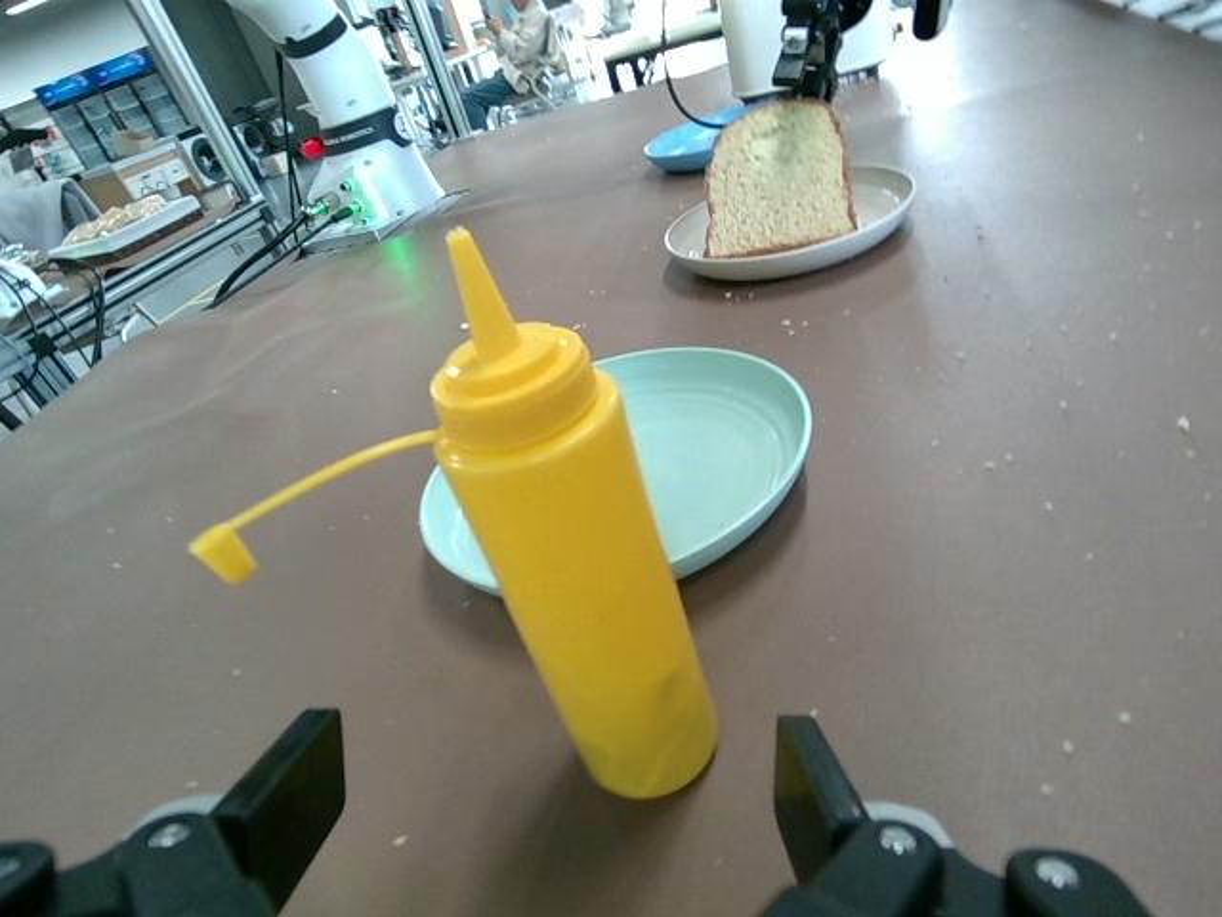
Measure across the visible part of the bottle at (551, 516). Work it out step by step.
Actual span ~ 4.4 cm
Opposite edges: (481, 549), (640, 475)
Span in the image = sqrt((640 - 481)**2 + (549 - 475)**2) = 175 px
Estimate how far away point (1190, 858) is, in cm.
18.4
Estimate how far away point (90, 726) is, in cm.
34.6
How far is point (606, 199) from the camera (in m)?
0.88
